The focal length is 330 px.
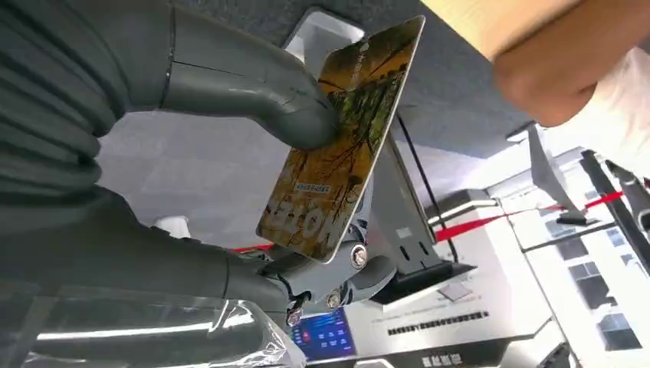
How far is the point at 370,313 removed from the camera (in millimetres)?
5253

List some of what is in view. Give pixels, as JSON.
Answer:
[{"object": "card", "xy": [345, 138]}]
